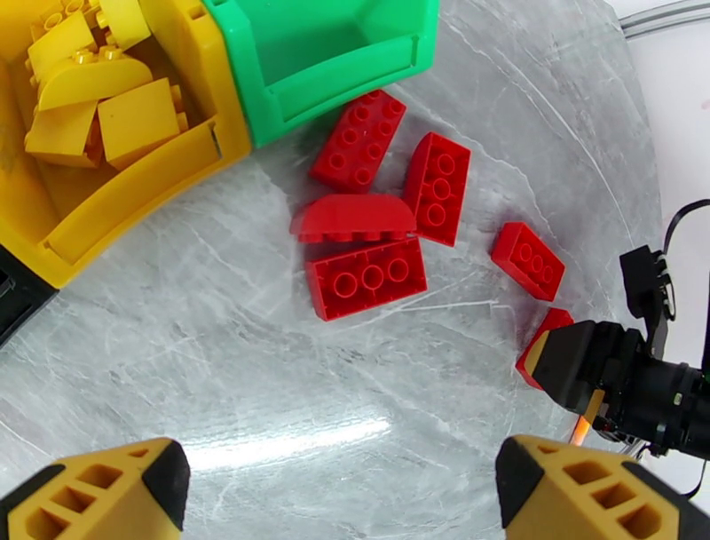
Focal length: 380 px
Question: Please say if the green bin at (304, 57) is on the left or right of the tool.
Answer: The green bin at (304, 57)? left.

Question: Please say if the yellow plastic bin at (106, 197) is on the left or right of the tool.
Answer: The yellow plastic bin at (106, 197)? left.

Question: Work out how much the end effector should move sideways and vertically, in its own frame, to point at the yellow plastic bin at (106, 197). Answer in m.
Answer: Go 0.104 meters to the left and 0.054 meters up.

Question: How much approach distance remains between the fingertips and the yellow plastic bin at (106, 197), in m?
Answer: Looks like 0.077 meters.

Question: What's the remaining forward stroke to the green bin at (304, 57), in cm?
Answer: 17.7 centimeters from the fingertips.

